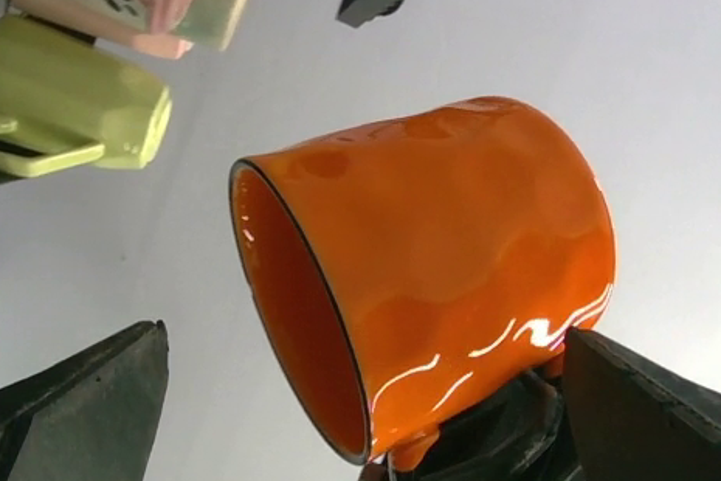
Q: If this photo were turned upside down, which would then appear higher in it: the cup or the orange mug?
A: the orange mug
Q: Which direction, left or right, would a camera pan that heads away from the cup?
A: right
Q: Suppose the lens faces north horizontally: is the cup more to the west or east of the image centre?
A: west
Q: Suppose someone insists the orange mug is not closer to the camera than the cup. Are they right or wrong?
A: wrong
